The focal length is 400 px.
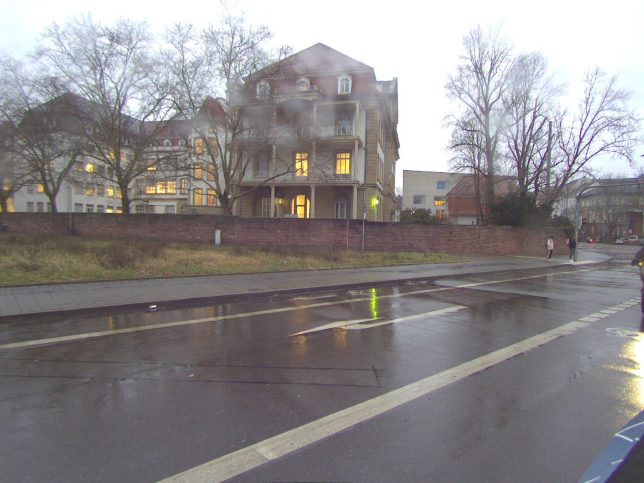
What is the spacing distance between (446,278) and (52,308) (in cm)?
1252

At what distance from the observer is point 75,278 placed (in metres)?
9.84

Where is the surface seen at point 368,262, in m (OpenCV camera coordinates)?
(2.05, 0.87, 17.67)

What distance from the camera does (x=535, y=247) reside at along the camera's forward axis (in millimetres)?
34500

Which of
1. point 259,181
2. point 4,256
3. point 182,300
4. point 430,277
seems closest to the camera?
point 182,300

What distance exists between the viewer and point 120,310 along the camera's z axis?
7663mm

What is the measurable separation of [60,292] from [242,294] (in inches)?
155

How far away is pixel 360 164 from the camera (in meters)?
43.1

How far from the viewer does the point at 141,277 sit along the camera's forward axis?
10798 millimetres

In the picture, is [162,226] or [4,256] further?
[162,226]

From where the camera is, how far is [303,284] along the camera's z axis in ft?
37.3

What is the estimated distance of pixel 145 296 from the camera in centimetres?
853

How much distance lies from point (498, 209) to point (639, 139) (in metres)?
10.6

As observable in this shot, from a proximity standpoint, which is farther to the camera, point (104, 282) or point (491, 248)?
point (491, 248)

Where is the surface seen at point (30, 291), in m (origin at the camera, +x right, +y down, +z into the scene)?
(-6.31, 1.04, 8.44)

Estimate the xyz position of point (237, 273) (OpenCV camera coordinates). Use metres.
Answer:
(-2.71, 0.99, 12.72)

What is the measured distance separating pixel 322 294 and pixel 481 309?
383 cm

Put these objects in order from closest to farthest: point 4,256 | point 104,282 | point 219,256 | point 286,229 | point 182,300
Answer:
1. point 182,300
2. point 104,282
3. point 4,256
4. point 219,256
5. point 286,229

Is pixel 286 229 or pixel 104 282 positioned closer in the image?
pixel 104 282

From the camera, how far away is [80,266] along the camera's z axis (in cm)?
1137

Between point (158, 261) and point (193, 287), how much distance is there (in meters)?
4.13

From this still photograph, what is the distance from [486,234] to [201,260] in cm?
2503

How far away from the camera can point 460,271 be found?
16.8 metres
